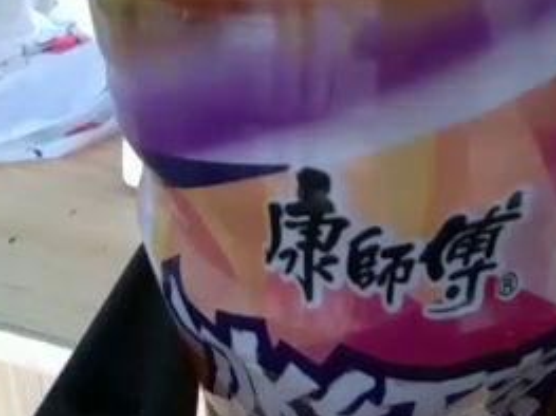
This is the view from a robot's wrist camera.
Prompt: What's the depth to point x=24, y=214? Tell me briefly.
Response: Roughly 361 millimeters from the viewpoint.

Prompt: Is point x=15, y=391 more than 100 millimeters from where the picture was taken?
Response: yes

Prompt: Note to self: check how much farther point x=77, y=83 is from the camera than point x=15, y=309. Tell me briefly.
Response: Just about 104 millimeters.

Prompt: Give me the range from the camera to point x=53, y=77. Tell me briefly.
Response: Depth: 407 millimeters.

